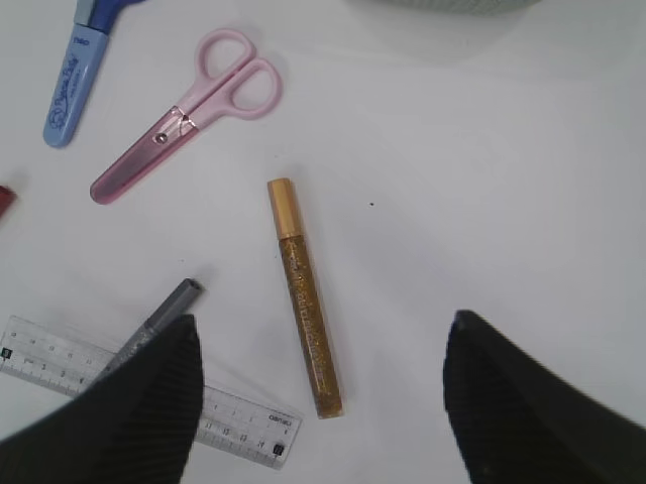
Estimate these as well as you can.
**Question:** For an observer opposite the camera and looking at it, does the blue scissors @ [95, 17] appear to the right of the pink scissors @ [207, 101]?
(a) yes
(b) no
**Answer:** a

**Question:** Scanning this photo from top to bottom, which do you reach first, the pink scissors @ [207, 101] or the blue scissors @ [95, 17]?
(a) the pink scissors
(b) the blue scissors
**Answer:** b

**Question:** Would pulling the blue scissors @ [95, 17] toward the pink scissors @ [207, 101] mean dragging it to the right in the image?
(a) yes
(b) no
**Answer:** a

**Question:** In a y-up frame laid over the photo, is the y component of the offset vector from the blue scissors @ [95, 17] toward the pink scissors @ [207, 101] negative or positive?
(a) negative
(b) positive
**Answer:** a

